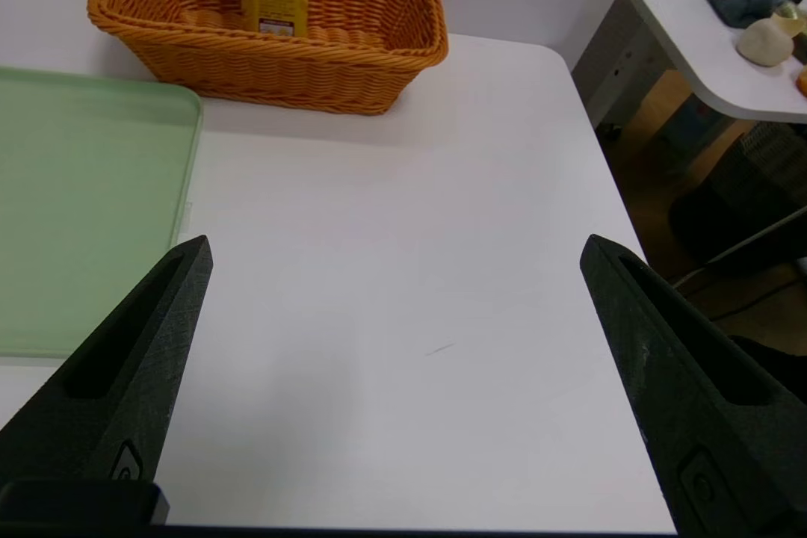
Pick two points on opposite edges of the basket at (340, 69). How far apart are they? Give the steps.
Real size ≈ 25.2 cm
Edges: (138, 57), (444, 57)
Apparent size = 444 − 138 = 306 px
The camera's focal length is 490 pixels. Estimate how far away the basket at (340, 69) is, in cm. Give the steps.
Distance = focal length × real size ÷ apparent size = 490 × 25.2 ÷ 306 = 40.4 cm
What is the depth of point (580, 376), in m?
0.356
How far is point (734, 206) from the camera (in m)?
1.386
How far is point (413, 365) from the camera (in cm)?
34.2
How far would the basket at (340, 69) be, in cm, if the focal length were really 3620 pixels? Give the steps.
Distance = focal length × real size ÷ apparent size = 3620 × 25.2 ÷ 306 = 298.1 cm
